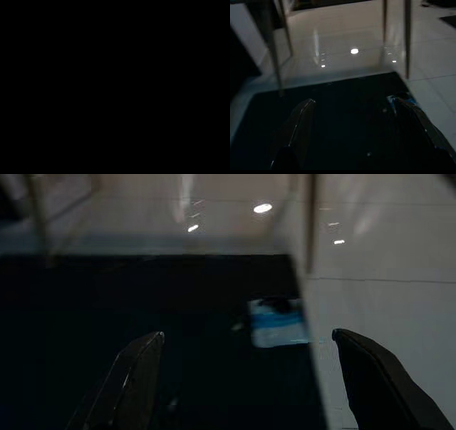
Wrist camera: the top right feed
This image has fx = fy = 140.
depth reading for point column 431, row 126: 7.4 centimeters
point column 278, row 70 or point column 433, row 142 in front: point column 433, row 142
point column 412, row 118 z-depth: 8.3 centimeters
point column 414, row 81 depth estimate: 109.5 centimeters
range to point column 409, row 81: 110.0 centimeters
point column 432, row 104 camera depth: 94.1 centimeters
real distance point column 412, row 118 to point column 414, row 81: 112.7 centimeters
